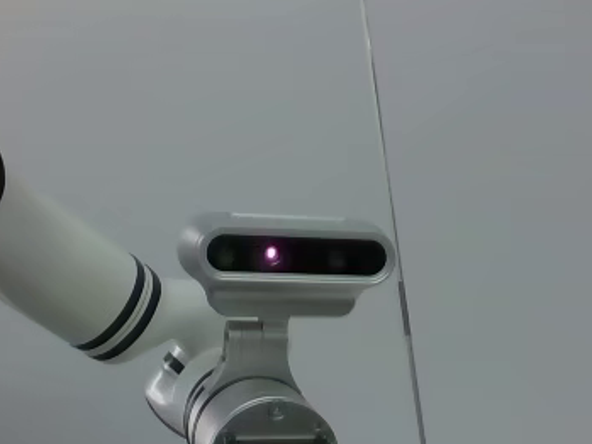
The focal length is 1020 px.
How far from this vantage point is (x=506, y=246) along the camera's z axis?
80.2 cm

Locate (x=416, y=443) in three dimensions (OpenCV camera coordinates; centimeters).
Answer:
(9.5, 17.4, 80.0)

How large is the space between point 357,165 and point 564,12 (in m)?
0.198

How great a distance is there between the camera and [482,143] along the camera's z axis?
80.2cm

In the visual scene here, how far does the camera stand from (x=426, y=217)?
0.800 meters

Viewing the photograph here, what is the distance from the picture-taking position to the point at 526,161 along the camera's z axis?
0.804 meters

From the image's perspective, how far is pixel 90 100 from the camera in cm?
79.4

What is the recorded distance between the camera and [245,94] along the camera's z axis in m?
0.797

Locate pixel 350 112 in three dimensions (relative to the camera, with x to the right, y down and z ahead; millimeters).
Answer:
(42, -84, 799)

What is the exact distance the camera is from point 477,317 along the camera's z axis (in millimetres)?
801

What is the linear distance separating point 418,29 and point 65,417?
40.9 centimetres

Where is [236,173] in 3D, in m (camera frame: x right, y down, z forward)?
(-0.046, -0.037, 0.796)

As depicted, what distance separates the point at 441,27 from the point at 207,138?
7.85 inches

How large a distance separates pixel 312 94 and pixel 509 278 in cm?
21.1

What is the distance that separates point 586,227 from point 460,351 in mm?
138

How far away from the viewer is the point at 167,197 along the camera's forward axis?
2.605 ft

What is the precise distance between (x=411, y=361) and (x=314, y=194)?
0.152 m

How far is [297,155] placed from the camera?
2.614ft
